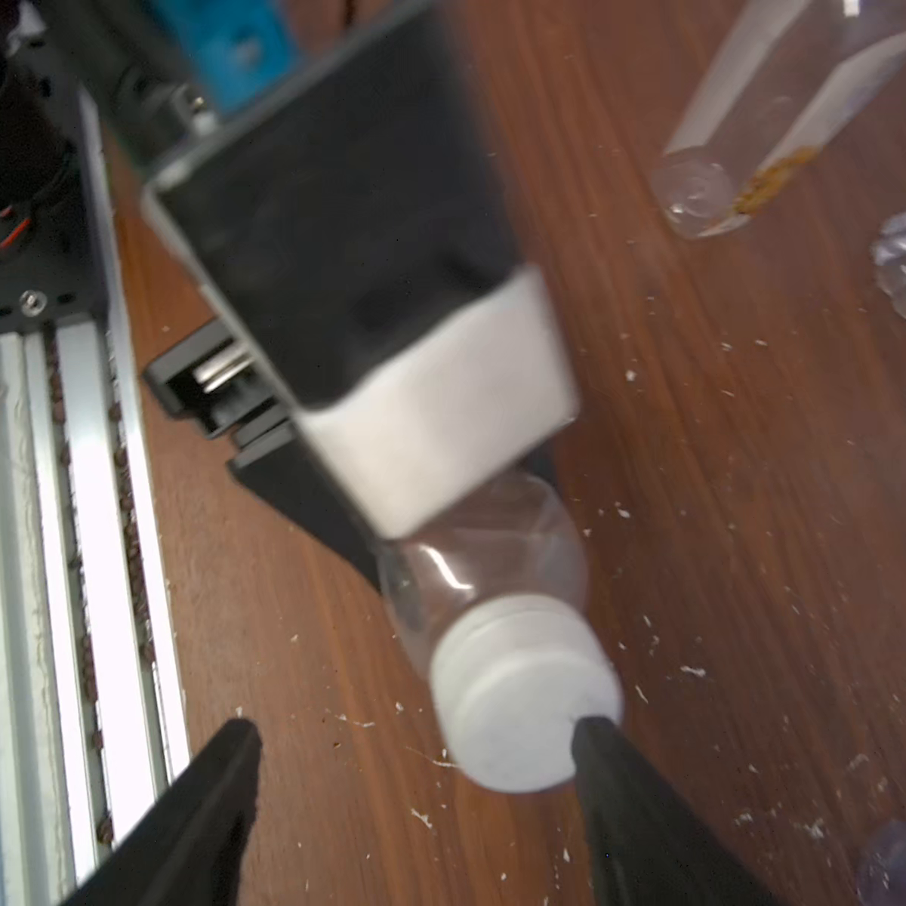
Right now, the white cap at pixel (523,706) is 3 cm from the gripper tips.
